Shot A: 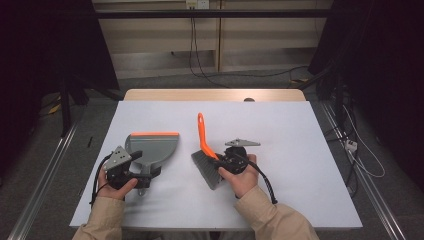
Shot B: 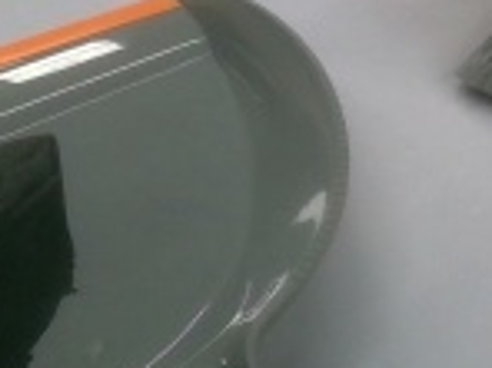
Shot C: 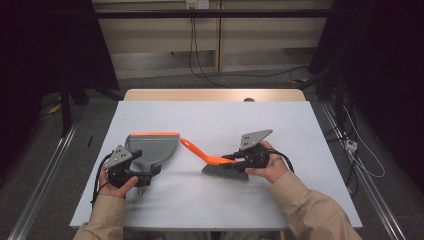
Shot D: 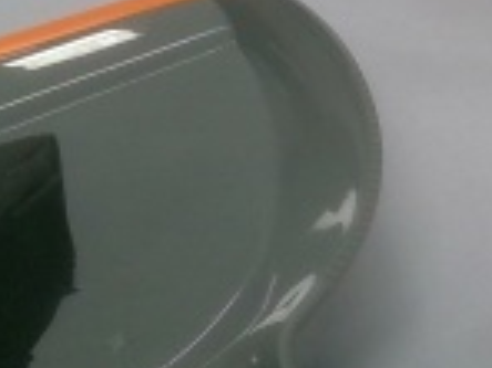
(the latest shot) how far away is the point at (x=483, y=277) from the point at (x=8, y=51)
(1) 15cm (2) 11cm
1
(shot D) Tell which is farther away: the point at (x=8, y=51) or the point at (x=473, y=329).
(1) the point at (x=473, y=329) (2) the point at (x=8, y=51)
2
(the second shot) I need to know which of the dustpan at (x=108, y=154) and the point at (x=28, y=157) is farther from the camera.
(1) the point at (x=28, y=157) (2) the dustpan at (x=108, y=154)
2
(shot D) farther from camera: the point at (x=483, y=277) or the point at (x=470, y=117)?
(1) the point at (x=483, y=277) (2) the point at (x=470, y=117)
2
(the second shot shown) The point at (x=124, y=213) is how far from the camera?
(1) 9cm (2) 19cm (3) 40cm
2
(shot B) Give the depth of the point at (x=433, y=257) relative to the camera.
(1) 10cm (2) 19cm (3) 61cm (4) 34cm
2
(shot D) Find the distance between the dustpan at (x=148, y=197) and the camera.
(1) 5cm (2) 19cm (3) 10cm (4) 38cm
2
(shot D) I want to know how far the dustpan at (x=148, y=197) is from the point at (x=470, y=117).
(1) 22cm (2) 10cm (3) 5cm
2
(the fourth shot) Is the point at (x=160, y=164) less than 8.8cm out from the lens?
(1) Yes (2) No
2
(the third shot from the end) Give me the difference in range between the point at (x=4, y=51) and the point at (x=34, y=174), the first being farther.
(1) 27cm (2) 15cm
2
